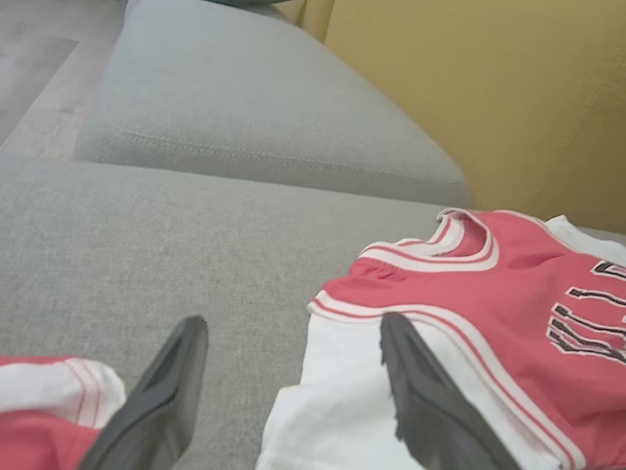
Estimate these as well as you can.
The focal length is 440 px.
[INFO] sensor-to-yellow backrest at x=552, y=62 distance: 63.5 centimetres.
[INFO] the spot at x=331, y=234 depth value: 32.9 centimetres.
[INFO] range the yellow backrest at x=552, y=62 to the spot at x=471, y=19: 23.7 centimetres.
